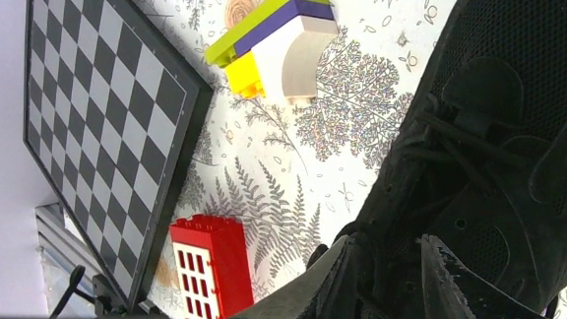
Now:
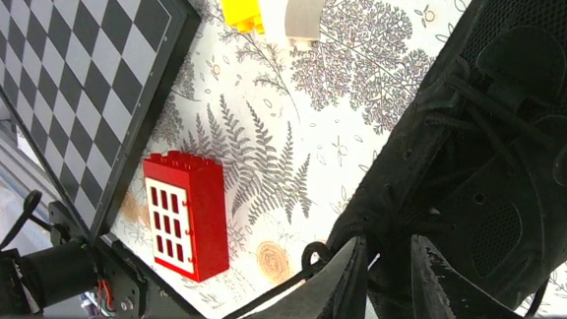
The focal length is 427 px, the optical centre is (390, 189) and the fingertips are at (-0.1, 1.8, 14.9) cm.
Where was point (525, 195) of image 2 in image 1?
[505, 216]
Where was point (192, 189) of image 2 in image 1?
[215, 248]
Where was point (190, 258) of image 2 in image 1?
[217, 316]
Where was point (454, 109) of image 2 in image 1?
[427, 142]
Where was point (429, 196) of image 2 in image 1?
[413, 226]
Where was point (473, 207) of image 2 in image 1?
[457, 233]
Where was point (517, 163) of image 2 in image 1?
[491, 186]
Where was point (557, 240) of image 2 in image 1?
[548, 259]
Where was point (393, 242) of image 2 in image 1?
[385, 271]
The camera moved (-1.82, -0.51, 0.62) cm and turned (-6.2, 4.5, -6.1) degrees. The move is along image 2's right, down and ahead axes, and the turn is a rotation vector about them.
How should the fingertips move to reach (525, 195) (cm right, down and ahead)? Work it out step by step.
Same point in image 1: (505, 216)
Lens distortion: small
Corrected for the turn = (505, 216) rotated by (6.2, -4.5, 6.1) degrees = (469, 180)
Parallax in x = 469 - 525 = -56 px
Pixels from centre = 469 - 390 = 79 px
Depth = (focal length * move right - pixels from centre * move ahead) / parallax = (427 * (-1.82) - 79 * 0.62) / (-56) = (-777.14 - 48.98) / (-56) = -826.12 / (-56) = 14.8 cm
Right of the camera = (x - centre x) * depth / focal length = (525 - 390) * 14.8 / 427 = 4.7 cm
Down from the camera = (y - centre y) * depth / focal length = (195 - 189) * 14.8 / 427 = 0.2 cm
From the fingertips = (right, down, depth) - fingertips = (4.7, 0.2, 14.8) - (-0.1, 1.8, 14.9) = (4.8, -1.6, -0.1) cm
Would closing now pinch that exact spot? maybe
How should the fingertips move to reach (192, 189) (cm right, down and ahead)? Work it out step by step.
Same point in image 1: (215, 248)
Lens distortion: small
Corrected for the turn = (215, 248) rotated by (6.2, -4.5, 6.1) degrees = (173, 182)
Parallax in x = 173 - 192 = -19 px
Pixels from centre = 173 - 390 = -217 px
Depth = (focal length * move right - pixels from centre * move ahead) / parallax = (427 * (-1.82) - (-217) * 0.62) / (-19) = (-777.14 - (-134.54)) / (-19) = -642.6 / (-19) = 33.8 cm
Right of the camera = (x - centre x) * depth / focal length = (192 - 390) * 33.8 / 427 = -15.7 cm
Down from the camera = (y - centre y) * depth / focal length = (189 - 189) * 33.8 / 427 = 0.0 cm
From the fingertips = (right, down, depth) - fingertips = (-15.7, 0.0, 33.8) - (-0.1, 1.8, 14.9) = (-15.6, -1.8, 18.9) cm
Would closing now pinch that exact spot? no
